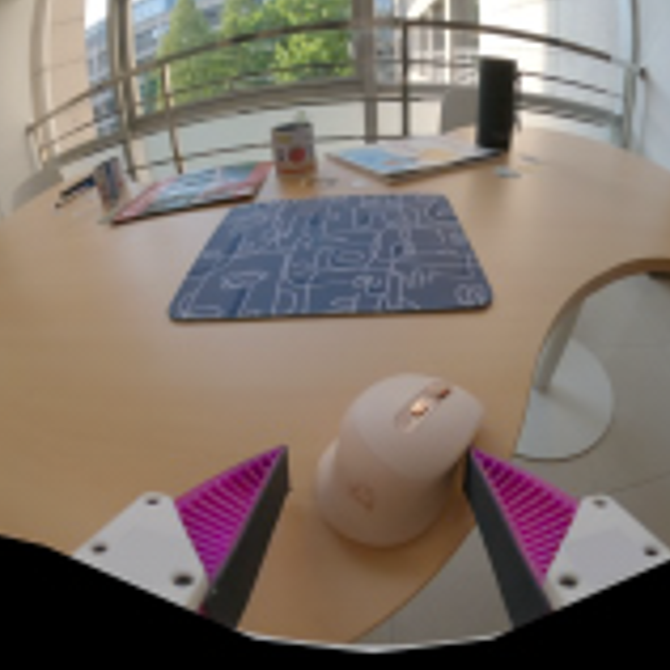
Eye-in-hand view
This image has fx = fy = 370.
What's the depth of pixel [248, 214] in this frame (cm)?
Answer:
47.8 centimeters
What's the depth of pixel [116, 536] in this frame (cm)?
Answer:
7.5 centimeters
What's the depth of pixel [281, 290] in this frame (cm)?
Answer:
34.1 centimeters
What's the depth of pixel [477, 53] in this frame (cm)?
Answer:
136.7 centimeters
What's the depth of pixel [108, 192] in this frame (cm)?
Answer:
65.2 centimeters
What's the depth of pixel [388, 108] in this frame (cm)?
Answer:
164.3 centimeters
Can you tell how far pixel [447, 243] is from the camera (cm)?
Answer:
37.6 centimeters
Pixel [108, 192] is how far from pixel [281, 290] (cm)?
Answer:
60.8 centimeters
